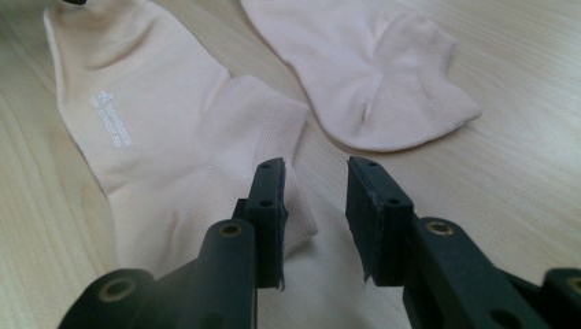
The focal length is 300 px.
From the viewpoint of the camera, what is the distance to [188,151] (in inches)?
4.89

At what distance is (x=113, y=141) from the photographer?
13.1 cm

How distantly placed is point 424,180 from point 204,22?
0.551 ft

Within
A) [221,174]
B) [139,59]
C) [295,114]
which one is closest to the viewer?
[221,174]

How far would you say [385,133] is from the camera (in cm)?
14.3

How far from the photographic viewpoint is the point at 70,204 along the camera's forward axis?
0.423ft

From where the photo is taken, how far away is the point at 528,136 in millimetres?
144

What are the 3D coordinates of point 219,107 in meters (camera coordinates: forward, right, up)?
(0.142, -0.033, 0.028)

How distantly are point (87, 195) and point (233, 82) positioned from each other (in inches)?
3.44

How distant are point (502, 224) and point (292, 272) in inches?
3.44

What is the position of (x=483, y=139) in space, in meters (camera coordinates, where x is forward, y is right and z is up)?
(0.143, 0.094, 0.013)

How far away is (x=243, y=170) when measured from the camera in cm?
11.4

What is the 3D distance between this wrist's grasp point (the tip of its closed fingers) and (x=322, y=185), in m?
0.019

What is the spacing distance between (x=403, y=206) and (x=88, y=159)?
0.443ft

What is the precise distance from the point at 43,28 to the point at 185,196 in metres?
0.188

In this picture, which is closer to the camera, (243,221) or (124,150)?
(243,221)

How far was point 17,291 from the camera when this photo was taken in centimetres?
11.1

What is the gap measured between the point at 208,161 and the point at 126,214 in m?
0.041

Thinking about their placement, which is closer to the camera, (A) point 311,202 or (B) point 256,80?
(A) point 311,202

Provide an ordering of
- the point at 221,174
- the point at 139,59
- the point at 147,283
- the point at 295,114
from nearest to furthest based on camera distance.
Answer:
1. the point at 147,283
2. the point at 221,174
3. the point at 295,114
4. the point at 139,59

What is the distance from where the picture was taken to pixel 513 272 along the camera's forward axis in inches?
4.34

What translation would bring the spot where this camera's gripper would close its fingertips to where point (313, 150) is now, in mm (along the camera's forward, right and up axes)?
(29, 2, 15)

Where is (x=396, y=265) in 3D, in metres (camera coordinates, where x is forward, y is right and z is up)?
(0.074, 0.027, -0.025)

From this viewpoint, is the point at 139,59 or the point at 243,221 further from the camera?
the point at 139,59

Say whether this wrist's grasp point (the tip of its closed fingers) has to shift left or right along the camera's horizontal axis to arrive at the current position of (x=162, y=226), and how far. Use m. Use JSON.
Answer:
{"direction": "left", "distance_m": 0.052}

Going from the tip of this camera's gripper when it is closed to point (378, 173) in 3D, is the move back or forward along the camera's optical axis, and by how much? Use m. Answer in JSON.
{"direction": "back", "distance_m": 0.026}

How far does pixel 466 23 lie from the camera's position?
19.4 centimetres
